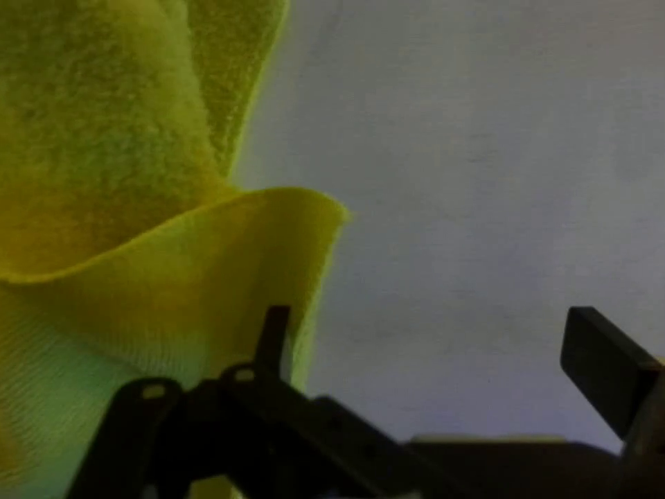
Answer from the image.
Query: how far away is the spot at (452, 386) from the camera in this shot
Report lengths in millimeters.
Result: ~254mm.
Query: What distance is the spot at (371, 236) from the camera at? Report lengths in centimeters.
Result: ~22.0cm.
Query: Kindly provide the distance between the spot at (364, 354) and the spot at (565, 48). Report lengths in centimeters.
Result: ~16.9cm.
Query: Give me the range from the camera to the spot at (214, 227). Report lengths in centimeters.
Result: ~17.2cm.
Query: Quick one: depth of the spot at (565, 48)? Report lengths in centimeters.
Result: ~23.5cm.
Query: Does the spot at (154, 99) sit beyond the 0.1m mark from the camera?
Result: Yes.
